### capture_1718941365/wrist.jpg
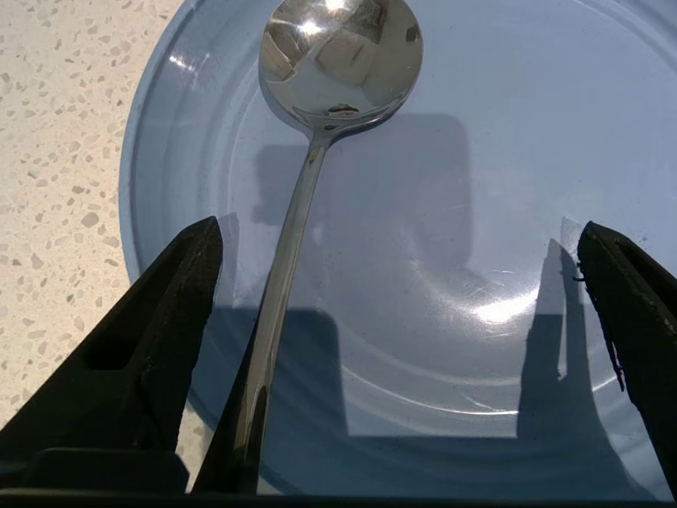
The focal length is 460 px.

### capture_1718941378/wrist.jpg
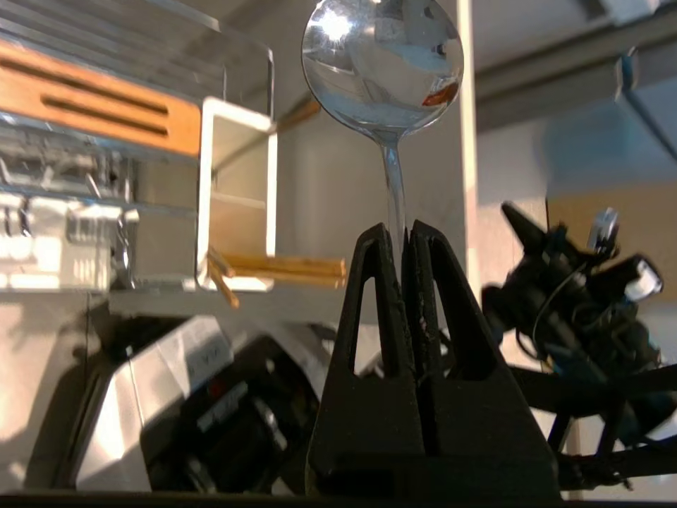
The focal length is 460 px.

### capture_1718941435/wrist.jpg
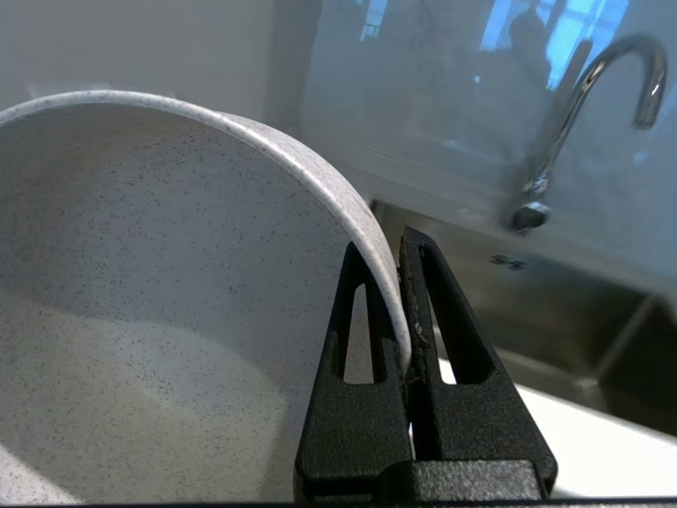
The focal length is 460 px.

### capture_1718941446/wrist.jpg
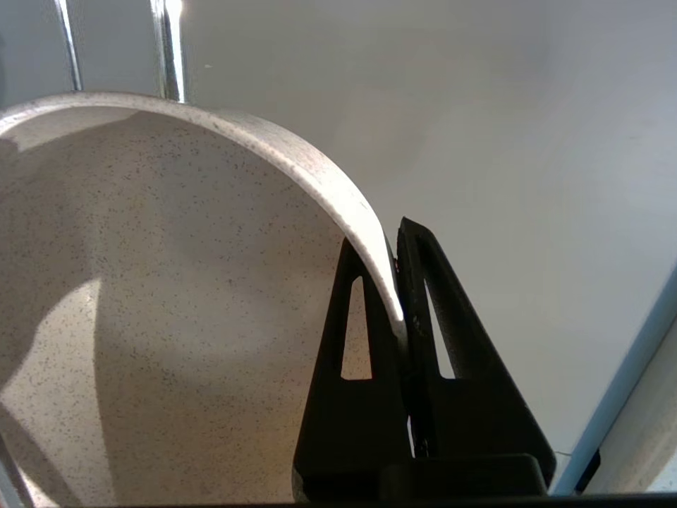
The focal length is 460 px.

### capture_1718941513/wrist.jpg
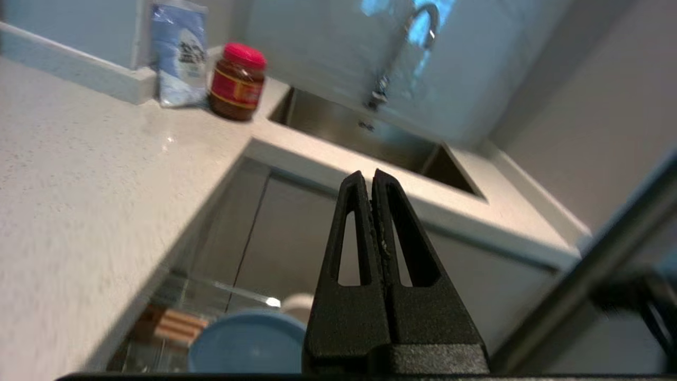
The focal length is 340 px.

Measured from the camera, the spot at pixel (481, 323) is 76.7 cm away.
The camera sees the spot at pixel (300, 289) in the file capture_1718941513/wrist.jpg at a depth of 74.4 cm.
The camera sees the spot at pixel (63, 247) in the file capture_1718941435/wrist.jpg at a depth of 14.8 cm.
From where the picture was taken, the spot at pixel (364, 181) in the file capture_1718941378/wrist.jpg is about 39.4 cm away.
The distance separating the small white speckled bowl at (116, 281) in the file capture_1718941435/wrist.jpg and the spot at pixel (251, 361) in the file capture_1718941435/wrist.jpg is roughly 5.4 cm.
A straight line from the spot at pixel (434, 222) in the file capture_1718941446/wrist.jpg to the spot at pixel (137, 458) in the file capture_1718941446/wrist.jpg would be 17.1 cm long.
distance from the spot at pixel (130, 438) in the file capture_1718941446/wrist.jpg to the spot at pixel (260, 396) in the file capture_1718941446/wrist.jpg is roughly 5.1 cm
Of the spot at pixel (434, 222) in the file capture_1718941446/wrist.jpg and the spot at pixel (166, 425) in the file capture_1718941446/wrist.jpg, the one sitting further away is the spot at pixel (434, 222) in the file capture_1718941446/wrist.jpg.
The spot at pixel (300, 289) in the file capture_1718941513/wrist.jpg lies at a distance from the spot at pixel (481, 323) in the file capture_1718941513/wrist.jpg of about 41.4 cm.
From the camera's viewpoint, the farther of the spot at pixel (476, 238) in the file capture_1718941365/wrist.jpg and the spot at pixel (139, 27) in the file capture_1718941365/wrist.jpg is the spot at pixel (139, 27) in the file capture_1718941365/wrist.jpg.
